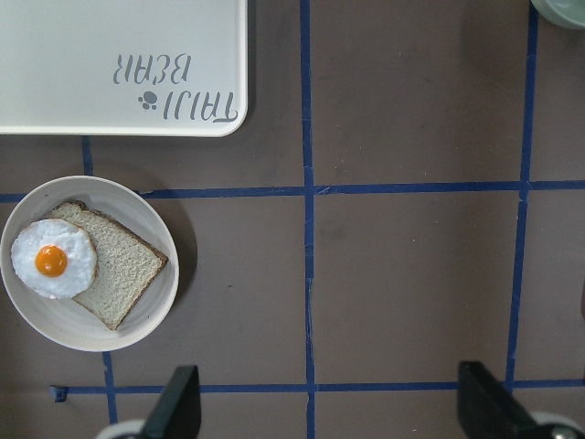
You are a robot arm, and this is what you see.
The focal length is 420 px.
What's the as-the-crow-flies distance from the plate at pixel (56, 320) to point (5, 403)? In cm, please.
14.8 cm

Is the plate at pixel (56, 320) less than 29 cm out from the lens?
no

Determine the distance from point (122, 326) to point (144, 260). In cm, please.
9.1 cm

